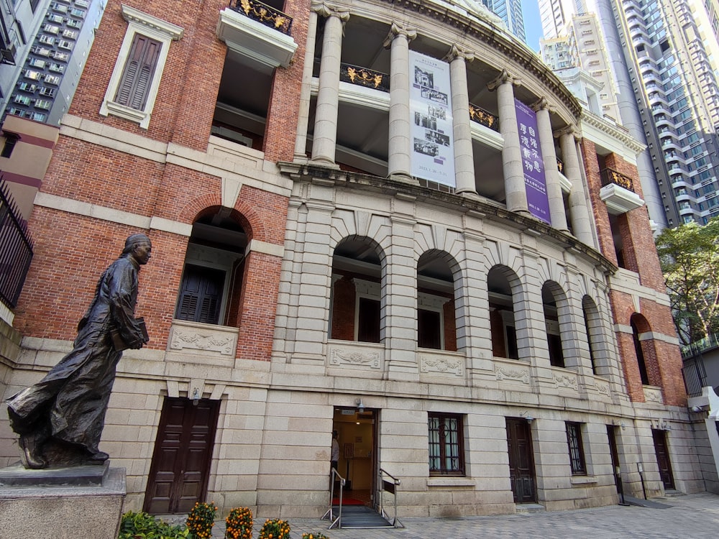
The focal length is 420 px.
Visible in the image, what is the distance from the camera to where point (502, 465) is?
42.3ft

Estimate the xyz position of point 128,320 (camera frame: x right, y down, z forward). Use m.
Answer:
(-2.75, 0.60, 5.00)

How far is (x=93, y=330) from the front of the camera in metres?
4.88

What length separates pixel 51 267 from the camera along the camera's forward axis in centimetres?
1000

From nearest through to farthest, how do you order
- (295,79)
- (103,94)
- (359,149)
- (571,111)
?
(103,94) → (295,79) → (359,149) → (571,111)

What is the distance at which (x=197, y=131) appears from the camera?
1280 cm

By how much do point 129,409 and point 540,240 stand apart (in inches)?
611

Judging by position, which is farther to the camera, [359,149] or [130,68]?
[359,149]

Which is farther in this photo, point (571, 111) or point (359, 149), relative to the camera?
point (571, 111)

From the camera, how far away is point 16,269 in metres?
9.16

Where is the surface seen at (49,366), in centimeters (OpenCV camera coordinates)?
(-694, 216, 938)

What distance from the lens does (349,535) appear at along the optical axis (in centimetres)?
906

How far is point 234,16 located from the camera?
13891mm

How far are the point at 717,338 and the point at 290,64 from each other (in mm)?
27700

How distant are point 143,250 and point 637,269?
24852 mm

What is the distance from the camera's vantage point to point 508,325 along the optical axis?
71.4 ft

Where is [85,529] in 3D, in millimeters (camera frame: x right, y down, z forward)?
(-2506, 2374, 3832)

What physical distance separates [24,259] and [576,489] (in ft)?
57.2

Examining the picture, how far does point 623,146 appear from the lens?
1013 inches

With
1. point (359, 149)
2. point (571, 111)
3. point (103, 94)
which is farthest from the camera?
point (571, 111)

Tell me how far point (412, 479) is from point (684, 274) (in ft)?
85.4

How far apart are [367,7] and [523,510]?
19511 millimetres
